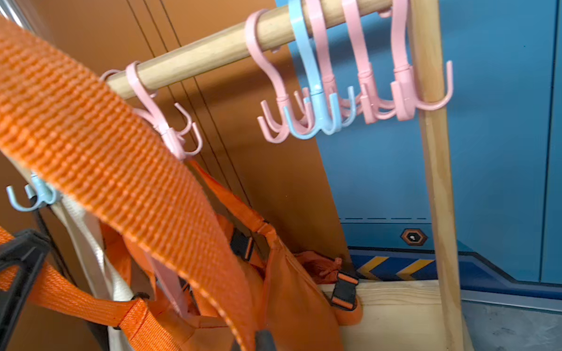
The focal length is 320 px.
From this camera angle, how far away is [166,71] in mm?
303

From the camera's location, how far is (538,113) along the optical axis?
0.453m

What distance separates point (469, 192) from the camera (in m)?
0.550

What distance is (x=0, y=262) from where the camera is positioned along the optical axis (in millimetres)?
152

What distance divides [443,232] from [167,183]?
0.340m

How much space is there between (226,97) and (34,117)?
1.843ft

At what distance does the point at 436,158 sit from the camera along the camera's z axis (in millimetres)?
298

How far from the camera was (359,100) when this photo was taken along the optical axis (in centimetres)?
28.2

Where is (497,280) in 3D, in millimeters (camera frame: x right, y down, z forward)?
(396, 181, 626)

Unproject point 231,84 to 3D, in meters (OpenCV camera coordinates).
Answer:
(-0.096, -0.159, 0.580)

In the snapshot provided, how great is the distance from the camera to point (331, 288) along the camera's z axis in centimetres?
65.4

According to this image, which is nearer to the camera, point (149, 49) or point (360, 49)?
point (360, 49)

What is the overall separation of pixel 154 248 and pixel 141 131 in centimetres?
2.6

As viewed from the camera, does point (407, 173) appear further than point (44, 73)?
Yes

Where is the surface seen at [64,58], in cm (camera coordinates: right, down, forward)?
(-4.9, -2.5, 6.6)

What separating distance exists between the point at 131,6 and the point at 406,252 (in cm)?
69.5

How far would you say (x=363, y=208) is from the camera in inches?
25.19

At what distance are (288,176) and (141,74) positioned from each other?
39.5 cm

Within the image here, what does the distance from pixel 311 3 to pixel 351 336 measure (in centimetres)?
56.6

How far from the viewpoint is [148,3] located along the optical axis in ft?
1.783

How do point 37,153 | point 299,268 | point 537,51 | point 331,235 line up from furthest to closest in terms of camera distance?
point 331,235, point 299,268, point 537,51, point 37,153

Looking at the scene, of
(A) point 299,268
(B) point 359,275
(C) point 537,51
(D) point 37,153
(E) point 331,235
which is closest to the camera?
(D) point 37,153

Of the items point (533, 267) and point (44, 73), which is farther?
point (533, 267)
